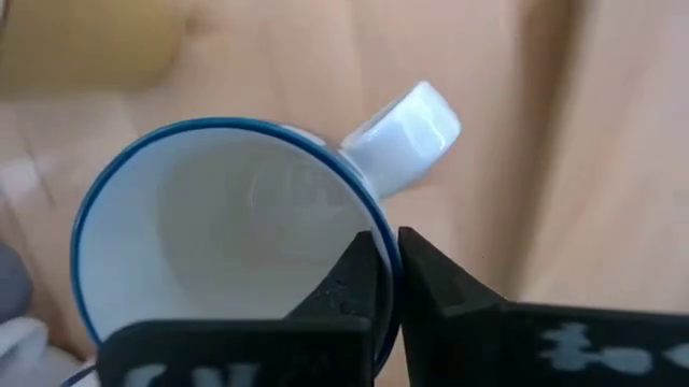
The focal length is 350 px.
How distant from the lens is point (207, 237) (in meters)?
0.125

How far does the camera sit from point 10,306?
0.755 feet

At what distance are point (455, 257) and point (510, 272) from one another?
4.0cm

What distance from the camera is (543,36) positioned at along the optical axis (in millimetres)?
202

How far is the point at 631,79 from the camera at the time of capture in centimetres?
20.6

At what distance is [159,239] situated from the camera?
0.115m

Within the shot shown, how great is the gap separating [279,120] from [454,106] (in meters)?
0.107

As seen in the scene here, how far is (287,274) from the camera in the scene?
133 millimetres

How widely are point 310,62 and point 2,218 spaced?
8.80 inches

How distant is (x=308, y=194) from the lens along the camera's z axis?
0.415 feet

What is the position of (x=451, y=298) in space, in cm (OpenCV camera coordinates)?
(2.0, 1.9, 6.4)

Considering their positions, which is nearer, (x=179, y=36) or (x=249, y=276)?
(x=249, y=276)

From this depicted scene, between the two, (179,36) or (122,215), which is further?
(179,36)

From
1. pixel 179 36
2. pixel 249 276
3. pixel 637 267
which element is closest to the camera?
pixel 249 276

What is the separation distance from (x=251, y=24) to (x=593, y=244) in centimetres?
25.9

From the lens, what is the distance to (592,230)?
229 millimetres

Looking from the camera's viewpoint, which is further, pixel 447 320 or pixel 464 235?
pixel 464 235

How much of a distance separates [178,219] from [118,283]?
2.6 centimetres

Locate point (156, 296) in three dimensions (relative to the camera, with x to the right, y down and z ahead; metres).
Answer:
(-0.062, 0.034, 0.114)

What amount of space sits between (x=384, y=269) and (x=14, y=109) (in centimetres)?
25.2

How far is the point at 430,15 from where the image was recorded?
0.199 metres

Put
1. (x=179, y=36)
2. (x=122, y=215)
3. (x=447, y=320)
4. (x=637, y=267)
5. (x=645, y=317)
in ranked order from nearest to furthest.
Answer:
(x=645, y=317)
(x=447, y=320)
(x=122, y=215)
(x=179, y=36)
(x=637, y=267)

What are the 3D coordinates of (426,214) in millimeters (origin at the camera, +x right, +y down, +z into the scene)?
(53, 13, 226)
